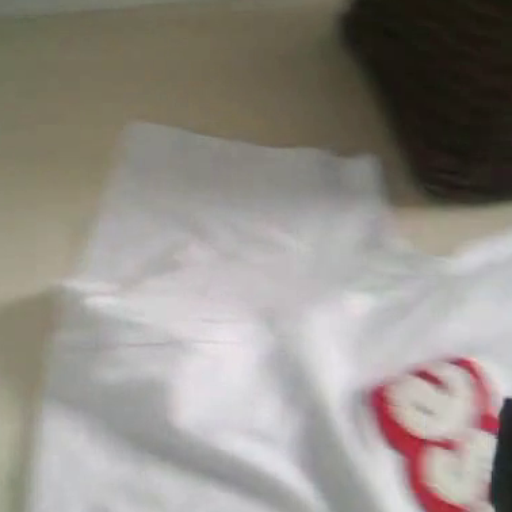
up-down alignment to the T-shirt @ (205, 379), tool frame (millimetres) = 99 down
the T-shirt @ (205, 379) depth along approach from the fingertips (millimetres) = 194
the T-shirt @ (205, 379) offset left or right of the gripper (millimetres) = 14 to the left
